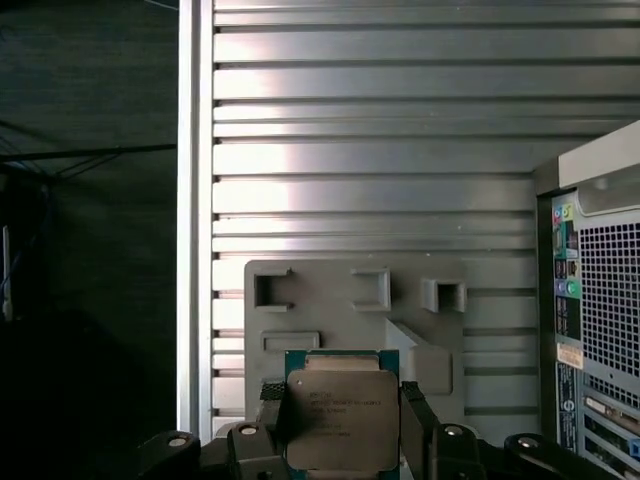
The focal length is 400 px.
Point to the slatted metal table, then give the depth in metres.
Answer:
(370, 131), 0.410 metres

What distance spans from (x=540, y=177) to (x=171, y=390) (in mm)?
1212

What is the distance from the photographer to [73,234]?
1258 millimetres

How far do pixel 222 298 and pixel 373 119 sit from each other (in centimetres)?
24.3

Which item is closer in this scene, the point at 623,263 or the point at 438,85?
the point at 623,263

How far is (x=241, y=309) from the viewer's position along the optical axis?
0.41m

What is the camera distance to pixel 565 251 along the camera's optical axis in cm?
36.5

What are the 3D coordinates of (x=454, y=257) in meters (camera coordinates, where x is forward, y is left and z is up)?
(0.404, -0.139, -0.014)

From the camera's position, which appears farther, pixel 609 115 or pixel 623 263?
pixel 609 115

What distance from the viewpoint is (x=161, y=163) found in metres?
1.27

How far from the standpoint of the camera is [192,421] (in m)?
0.40

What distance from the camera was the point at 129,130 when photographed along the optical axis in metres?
1.28

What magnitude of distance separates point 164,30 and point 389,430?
1479 millimetres

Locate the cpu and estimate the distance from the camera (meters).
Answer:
(340, 420), 0.149 meters

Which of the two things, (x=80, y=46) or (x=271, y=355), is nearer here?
(x=271, y=355)

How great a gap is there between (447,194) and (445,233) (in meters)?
0.04

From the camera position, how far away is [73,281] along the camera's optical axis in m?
1.25

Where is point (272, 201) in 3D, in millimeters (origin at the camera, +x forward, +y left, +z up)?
(409, 47, 44)

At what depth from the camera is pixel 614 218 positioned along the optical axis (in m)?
0.30

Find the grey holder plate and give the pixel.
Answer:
(340,300)
